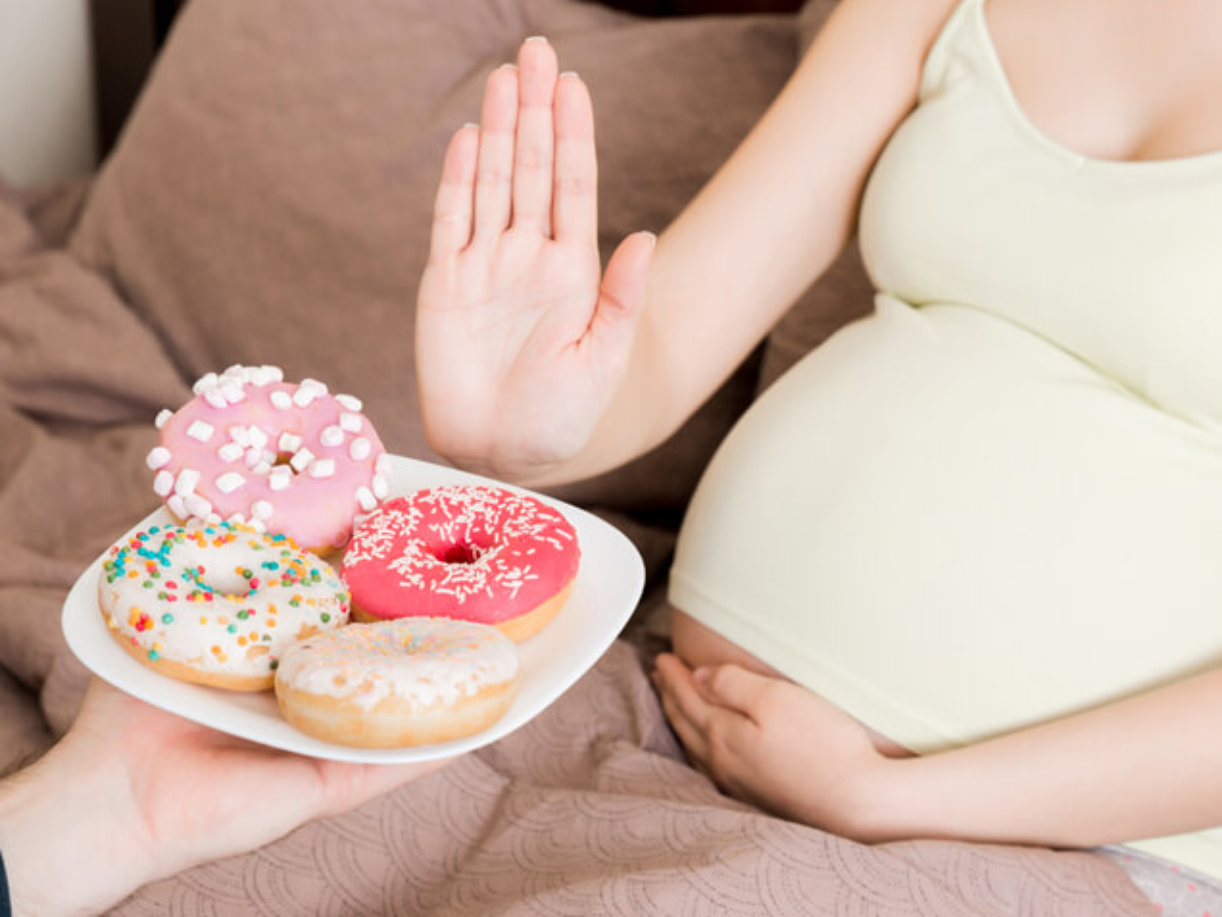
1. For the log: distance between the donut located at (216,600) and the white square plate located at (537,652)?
Approx. 115 mm
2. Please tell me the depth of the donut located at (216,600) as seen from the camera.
Approx. 772 mm
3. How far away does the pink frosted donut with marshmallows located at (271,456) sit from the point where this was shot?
Approx. 837 mm
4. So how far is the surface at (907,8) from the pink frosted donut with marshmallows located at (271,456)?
Approx. 366 mm
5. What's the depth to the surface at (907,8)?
Approx. 1000 mm
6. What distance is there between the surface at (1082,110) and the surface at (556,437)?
Approx. 279 mm
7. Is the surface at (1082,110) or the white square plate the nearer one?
The white square plate
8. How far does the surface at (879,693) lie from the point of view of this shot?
Approx. 903 mm
